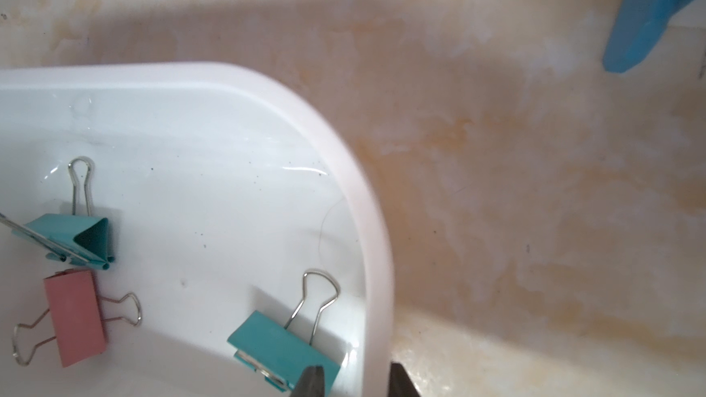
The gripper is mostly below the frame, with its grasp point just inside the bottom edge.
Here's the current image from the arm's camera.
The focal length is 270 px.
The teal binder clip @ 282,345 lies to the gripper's left.
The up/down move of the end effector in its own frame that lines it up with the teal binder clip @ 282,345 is 2.2cm down.
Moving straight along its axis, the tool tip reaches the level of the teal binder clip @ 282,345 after 3.7cm.
